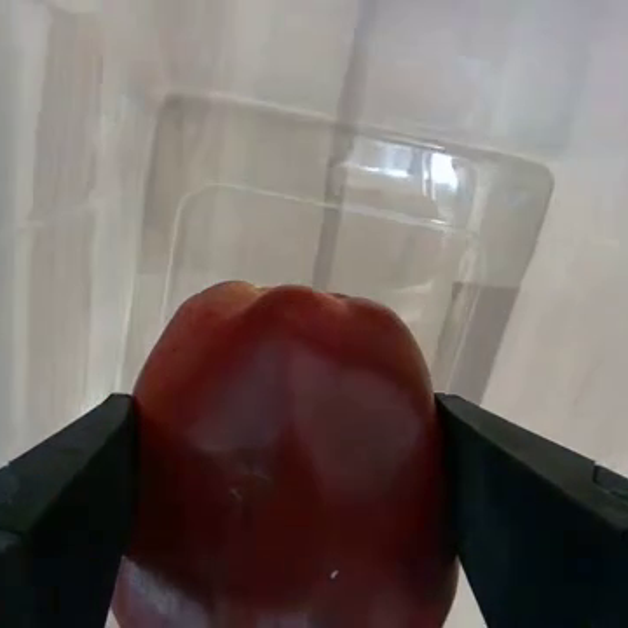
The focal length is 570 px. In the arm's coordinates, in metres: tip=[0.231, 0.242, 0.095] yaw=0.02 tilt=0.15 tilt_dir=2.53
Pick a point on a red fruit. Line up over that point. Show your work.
Red fruit: at (285, 456)
Going straight down, the gripper lands at: (285, 417)
Offset right in the picture ≈ 0.000 m
Offset up in the picture ≈ 0.004 m
Picture right, in the arm's axes = (cos(yaw), sin(yaw)) = (cos(0.02), sin(0.02)) = (1.000, 0.020)
Picture up, in the arm's axes = (-sin(yaw), cos(yaw)) = (-0.020, 1.000)
Move = offset right × picture right + offset up × picture up = 0.000 × (1.000, 0.020) + 0.004 × (-0.020, 1.000) = (0.000, 0.004) m
Target = tip + move = (0.231, 0.242) + (0.000, 0.004) = (0.231, 0.246) m
Length of the move = √(0.000² + 0.004²) = 0.004 m
Already lined up (within 0.02 m)? 0.004 < 0.02, so yes
